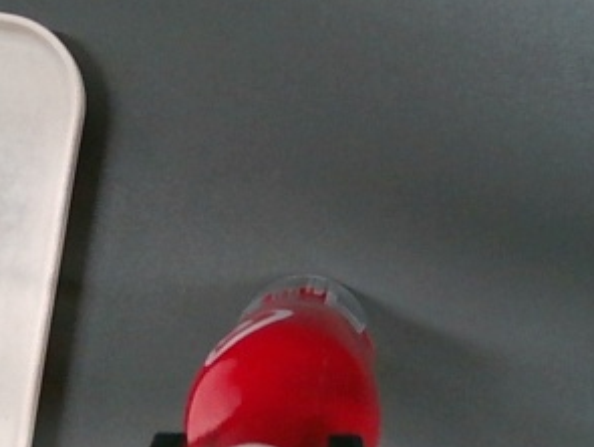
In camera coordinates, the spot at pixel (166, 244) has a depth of 31.7 cm.
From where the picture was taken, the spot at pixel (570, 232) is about 30.3 cm away.
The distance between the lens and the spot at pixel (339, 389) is 17.4 cm.
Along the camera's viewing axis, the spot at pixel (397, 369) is 31.1 cm out.
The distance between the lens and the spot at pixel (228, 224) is 31.4 cm.
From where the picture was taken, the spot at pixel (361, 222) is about 31.0 cm away.
